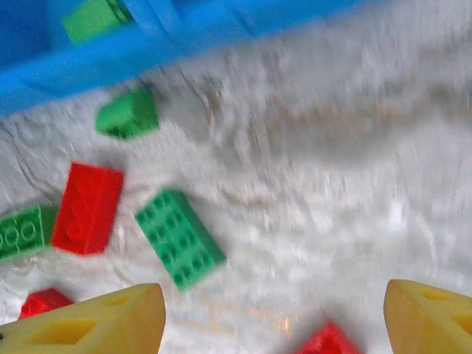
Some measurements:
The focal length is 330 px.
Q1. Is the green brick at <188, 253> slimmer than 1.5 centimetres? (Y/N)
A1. N

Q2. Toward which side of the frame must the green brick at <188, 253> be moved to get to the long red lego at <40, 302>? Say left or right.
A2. Left

